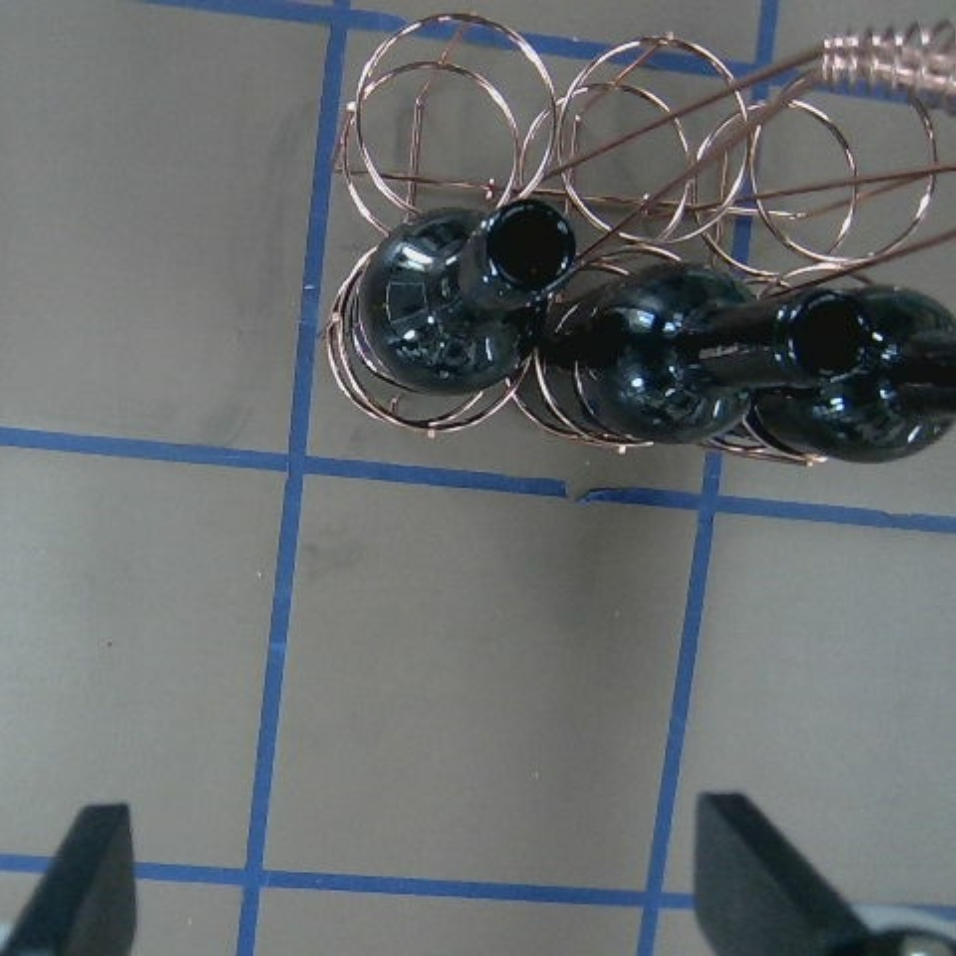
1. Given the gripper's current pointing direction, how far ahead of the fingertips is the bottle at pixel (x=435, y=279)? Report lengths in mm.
182 mm forward.
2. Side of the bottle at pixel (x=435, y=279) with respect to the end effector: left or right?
Looks like right.
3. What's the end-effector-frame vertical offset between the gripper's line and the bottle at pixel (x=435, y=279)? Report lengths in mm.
114 mm up relative to the gripper axis.
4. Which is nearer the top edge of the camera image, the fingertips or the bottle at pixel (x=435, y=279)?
The bottle at pixel (x=435, y=279) is nearer the top of the camera image than the fingertips.
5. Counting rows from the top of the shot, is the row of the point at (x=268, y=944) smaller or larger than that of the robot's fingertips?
The row number is larger for the point at (x=268, y=944).
